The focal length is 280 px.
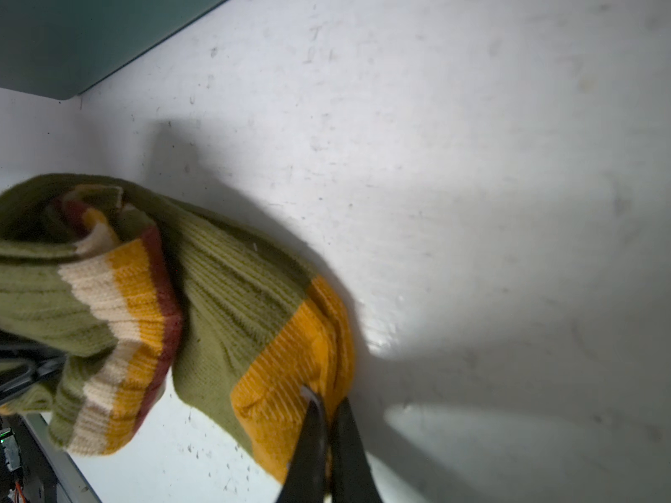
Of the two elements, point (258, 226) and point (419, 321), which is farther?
point (258, 226)

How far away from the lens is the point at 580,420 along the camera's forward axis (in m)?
0.065

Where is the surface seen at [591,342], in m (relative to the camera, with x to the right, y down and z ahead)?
(0.055, 0.018, 0.062)

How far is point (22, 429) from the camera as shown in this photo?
1.047ft

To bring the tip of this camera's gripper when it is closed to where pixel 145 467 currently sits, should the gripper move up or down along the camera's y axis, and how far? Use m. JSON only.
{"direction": "down", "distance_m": 0.078}

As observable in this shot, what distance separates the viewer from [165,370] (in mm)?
111

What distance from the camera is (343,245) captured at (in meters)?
0.088

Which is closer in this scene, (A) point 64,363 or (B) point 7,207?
(B) point 7,207

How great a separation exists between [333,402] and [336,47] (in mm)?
99

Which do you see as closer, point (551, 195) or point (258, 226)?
point (551, 195)

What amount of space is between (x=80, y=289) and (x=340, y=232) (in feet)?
0.274

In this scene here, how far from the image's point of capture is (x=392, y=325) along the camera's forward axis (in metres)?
0.085

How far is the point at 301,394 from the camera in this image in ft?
0.290

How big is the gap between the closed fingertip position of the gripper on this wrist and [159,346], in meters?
0.065

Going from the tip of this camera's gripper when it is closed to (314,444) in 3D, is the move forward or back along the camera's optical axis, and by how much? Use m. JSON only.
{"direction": "back", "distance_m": 0.025}

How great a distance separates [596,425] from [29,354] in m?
0.178

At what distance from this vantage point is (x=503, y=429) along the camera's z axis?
0.073m

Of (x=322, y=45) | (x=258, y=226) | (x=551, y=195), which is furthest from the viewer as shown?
(x=258, y=226)

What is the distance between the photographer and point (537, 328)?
0.218ft

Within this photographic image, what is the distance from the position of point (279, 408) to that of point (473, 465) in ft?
0.186

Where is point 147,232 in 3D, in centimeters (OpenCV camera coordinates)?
(-6.4, -0.6, 9.3)

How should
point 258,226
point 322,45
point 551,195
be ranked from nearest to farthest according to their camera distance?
point 551,195
point 322,45
point 258,226

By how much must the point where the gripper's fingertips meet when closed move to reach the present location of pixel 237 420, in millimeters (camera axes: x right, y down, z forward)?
(-32, 8, 7)

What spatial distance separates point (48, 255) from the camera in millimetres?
81

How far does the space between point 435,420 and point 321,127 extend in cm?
8.8

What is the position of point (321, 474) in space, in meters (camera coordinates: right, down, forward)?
(-0.003, 0.046, 0.062)

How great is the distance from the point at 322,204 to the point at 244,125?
0.142ft
